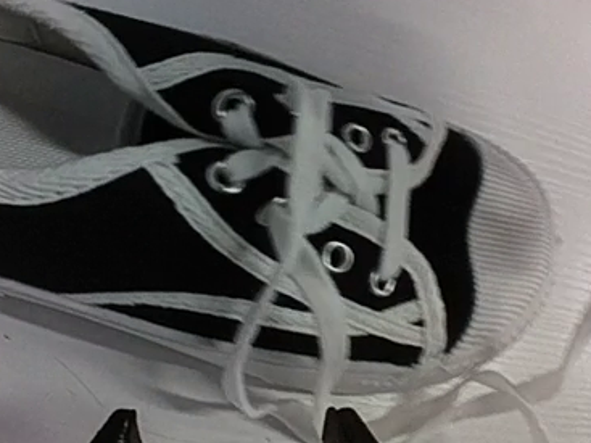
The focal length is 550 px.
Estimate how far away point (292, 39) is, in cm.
22.0
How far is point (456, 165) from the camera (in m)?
0.166
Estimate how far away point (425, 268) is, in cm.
14.7
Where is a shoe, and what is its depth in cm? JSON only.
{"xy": [158, 182], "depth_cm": 11.4}
